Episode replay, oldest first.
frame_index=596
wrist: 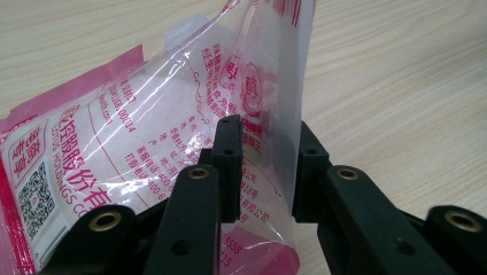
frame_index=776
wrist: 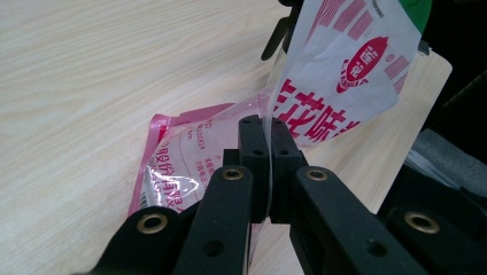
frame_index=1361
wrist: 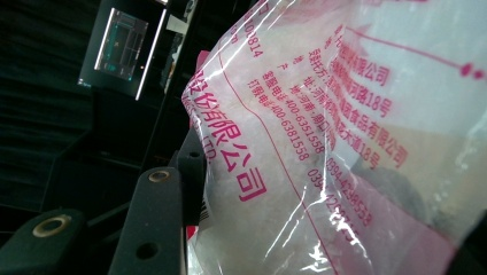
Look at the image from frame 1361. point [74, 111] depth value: 1527 mm.
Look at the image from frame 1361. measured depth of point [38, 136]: 1505 mm.
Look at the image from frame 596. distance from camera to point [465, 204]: 125 mm.
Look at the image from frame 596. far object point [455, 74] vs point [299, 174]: Point [455, 74].
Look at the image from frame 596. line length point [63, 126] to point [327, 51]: 171 mm.
